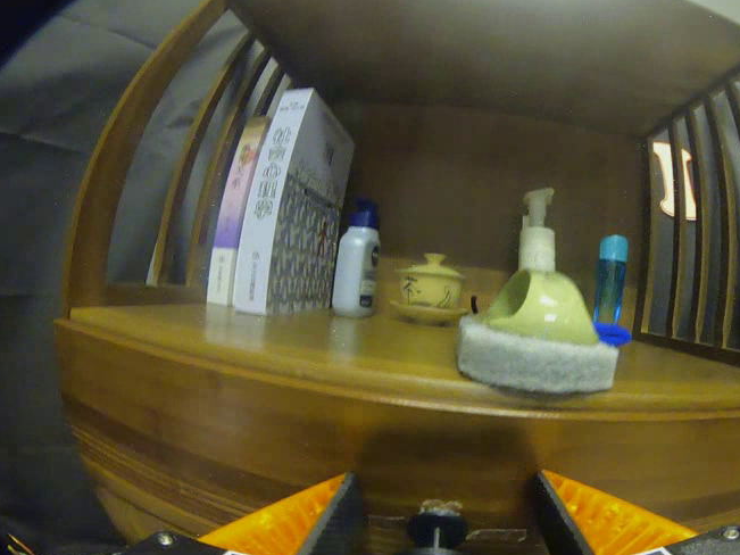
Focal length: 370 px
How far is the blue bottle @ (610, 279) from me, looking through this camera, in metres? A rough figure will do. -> 0.36 m
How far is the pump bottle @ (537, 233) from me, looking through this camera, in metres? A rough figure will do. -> 0.40 m
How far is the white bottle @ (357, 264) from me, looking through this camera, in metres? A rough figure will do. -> 0.37 m
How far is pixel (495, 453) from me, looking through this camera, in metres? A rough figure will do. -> 0.13 m
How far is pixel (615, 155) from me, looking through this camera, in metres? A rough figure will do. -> 0.45 m
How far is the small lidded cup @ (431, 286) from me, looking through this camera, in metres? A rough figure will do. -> 0.37 m
